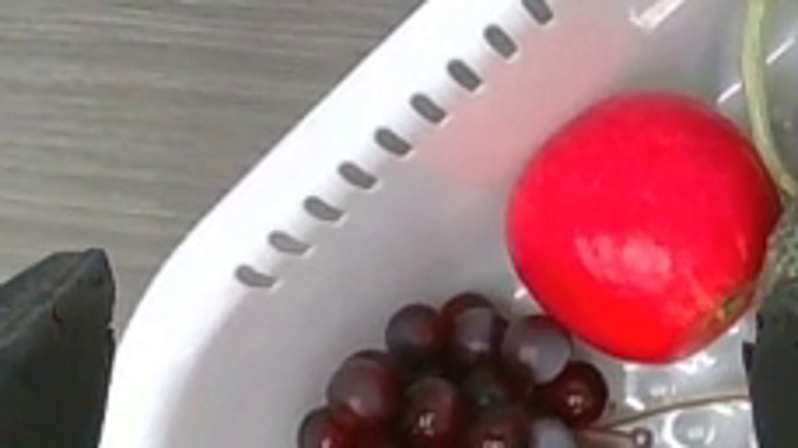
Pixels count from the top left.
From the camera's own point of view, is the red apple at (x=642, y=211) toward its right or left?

right

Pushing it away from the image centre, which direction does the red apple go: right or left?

right

